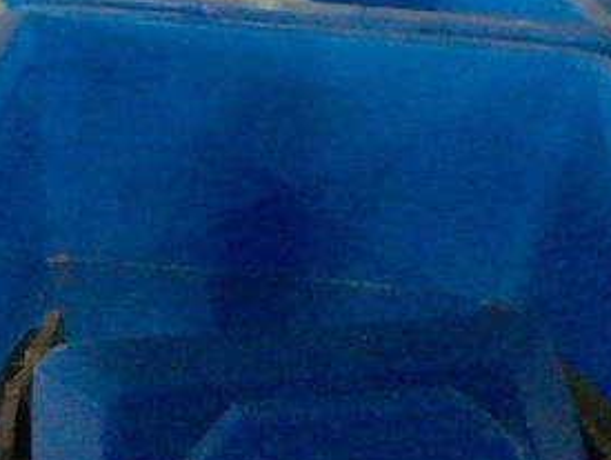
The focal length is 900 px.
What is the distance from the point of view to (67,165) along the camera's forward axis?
1.629ft

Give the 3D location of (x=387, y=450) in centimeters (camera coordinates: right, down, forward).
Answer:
(0.6, 1.6, 7.1)

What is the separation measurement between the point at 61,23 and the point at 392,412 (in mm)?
425

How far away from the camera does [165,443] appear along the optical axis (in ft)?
0.22

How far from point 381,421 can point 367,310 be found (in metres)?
0.45

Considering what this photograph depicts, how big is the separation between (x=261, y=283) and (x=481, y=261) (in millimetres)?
125

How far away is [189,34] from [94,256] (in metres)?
0.15

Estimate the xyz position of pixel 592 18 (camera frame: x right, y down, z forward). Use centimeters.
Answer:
(16.1, -12.1, 52.6)

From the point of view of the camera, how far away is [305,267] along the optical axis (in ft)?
1.75

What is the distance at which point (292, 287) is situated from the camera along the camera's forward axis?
52.9 centimetres

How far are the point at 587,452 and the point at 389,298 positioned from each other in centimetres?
45.4

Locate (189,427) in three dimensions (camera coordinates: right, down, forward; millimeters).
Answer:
(-9, 15, 68)

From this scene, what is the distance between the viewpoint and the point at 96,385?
0.07 m

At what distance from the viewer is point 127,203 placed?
511 millimetres

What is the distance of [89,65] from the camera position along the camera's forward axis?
1.539 feet

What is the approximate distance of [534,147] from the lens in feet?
1.63

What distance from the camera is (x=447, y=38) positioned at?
47.7cm
